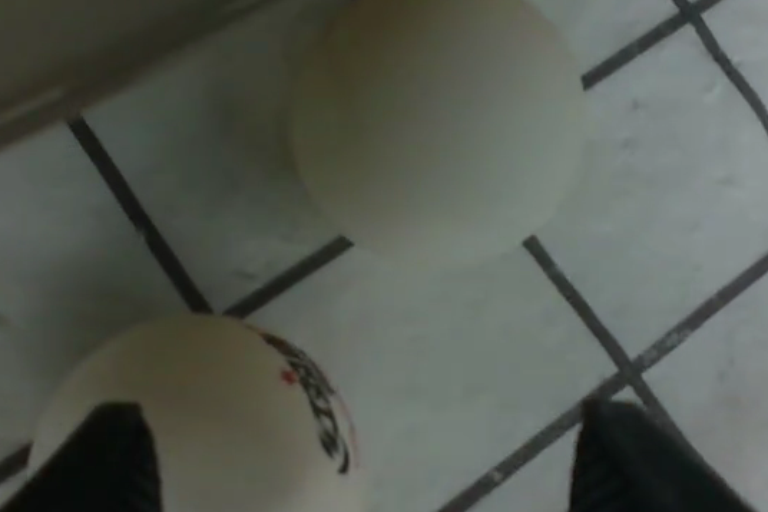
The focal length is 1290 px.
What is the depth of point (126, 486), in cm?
10.1
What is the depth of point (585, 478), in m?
0.111
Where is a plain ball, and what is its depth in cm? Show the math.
Position in the image: (442, 96)
Opposite edges: (305, 66), (575, 174)
Span in pixels = √((575 − 305)² + (174 − 66)²) = 291 px
Physical span ≈ 3.9 cm
Distance from the camera = focal length × physical span / span in pixels = 1290 × 3.9 / 291 = 17.3 cm
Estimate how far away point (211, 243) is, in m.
0.184
